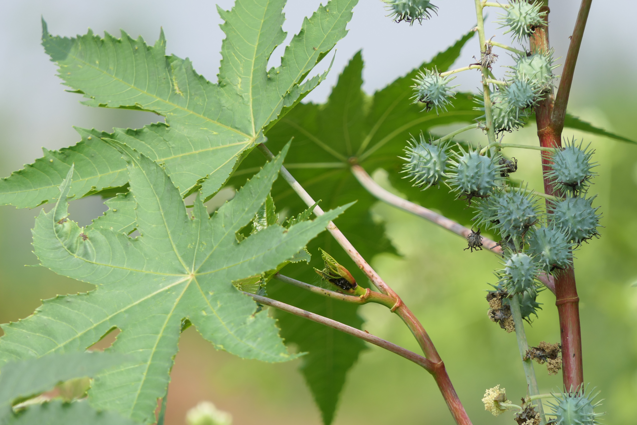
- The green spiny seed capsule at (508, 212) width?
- 0.9 inches.
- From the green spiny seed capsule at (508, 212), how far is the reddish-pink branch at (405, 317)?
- 2.6 inches.
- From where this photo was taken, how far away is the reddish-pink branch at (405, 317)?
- 10.8 inches.
